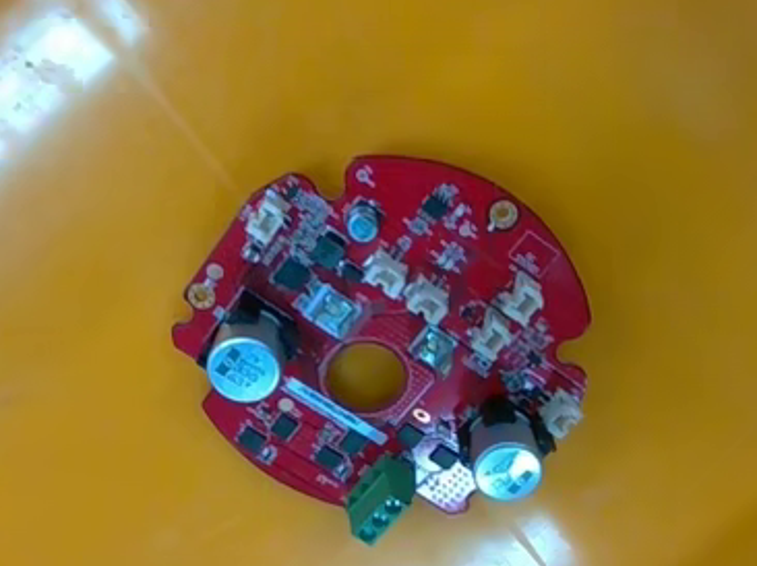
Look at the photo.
How long is the green terminal block in reality?
[A] 34 mm [B] 21 mm
-> B
